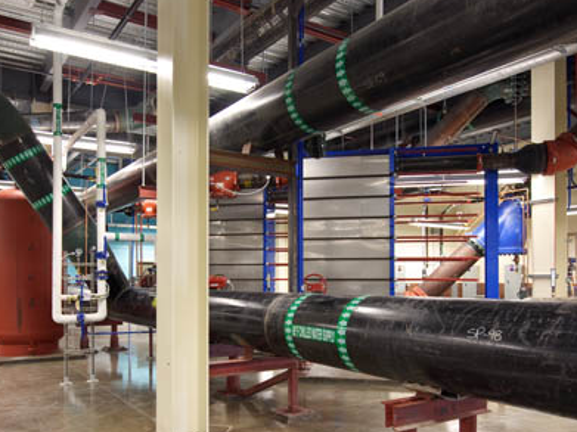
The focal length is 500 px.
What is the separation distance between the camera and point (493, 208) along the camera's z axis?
20.9 ft

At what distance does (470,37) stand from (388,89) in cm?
78

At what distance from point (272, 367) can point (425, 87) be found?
2850mm

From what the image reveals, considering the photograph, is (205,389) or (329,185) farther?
(329,185)

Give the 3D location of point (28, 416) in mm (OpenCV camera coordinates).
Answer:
(-2466, 1906, 4498)

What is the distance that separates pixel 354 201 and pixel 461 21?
3.46 m

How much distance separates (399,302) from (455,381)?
0.59 meters

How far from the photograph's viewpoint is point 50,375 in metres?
6.34

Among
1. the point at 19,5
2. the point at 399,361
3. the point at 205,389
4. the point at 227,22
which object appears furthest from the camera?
the point at 227,22

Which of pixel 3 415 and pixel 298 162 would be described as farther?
pixel 298 162

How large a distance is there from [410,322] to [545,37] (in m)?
1.75

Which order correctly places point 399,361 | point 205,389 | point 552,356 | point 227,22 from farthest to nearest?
point 227,22 → point 205,389 → point 399,361 → point 552,356

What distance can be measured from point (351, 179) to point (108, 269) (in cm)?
330

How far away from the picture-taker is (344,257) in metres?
6.41

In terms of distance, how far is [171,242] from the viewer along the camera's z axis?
151 inches

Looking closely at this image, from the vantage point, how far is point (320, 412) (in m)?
4.88

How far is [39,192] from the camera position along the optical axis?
5769mm

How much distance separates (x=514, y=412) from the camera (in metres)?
5.06

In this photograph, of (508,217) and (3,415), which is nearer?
(3,415)

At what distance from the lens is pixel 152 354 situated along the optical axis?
25.4ft

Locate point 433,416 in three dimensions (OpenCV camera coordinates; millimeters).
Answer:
(865, 1211, 2985)

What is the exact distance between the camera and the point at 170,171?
3.95 m

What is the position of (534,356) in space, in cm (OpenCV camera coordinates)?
(112, 64, 231)
